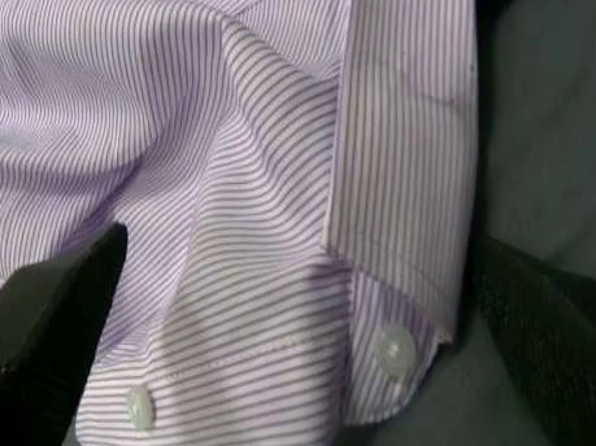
What is the distance between the camera and the spot at (346, 416)? I need it in centimeters.
=> About 14.0 centimeters from the camera.
If I drew a straight line from the spot at (205, 387) to the spot at (361, 387), how long would it be? I need it in centimeters.
=> Roughly 5.1 centimeters.
How much more depth does the spot at (361, 387) have than the spot at (92, 281)? I need it in centimeters.
=> Something like 3.8 centimeters.
Which has the lower depth value, the spot at (59, 292) or the spot at (205, 387)?
=> The spot at (59, 292).
depth of the spot at (546, 56)
I need it in centimeters.
=> Estimated at 15.7 centimeters.
How far does the camera sit from the spot at (325, 46)? I need it in centimeters.
=> Somewhere near 15.8 centimeters.
